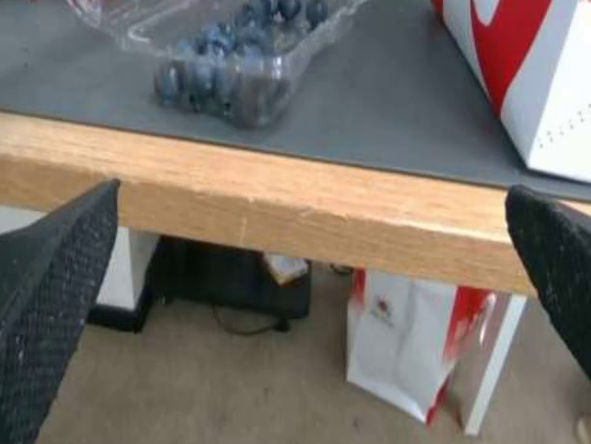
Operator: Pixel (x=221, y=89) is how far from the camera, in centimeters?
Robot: around 25.2 cm
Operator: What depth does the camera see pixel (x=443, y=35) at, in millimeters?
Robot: around 420 mm
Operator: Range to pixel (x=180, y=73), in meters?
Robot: around 0.252 m
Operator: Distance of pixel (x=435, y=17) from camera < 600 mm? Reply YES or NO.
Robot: YES
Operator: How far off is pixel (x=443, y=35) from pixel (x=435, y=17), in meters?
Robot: around 0.050 m
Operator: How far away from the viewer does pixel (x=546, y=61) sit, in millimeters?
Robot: around 234 mm
